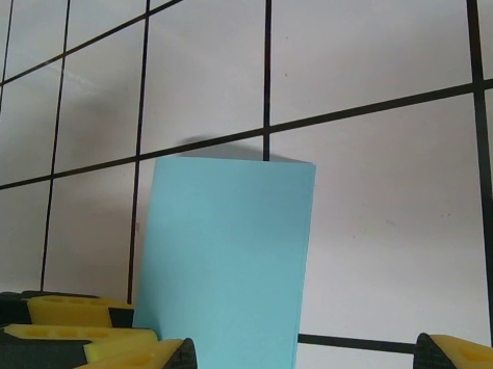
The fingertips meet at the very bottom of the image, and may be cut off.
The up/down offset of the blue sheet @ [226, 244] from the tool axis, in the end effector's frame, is 35 millimeters down.
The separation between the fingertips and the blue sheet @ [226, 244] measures 118 millimeters.
